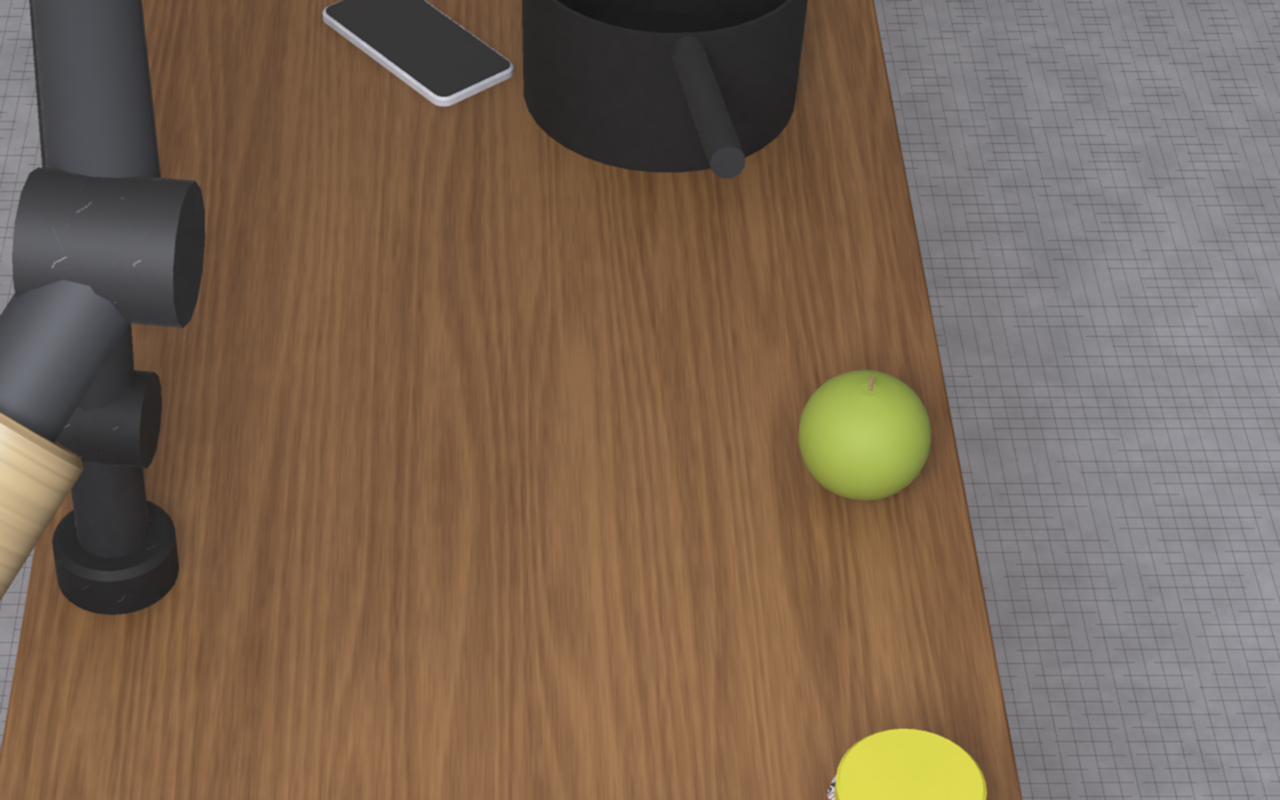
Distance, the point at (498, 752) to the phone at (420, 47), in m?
0.66 meters
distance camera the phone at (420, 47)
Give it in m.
2.00 meters
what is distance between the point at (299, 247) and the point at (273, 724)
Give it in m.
0.42 meters
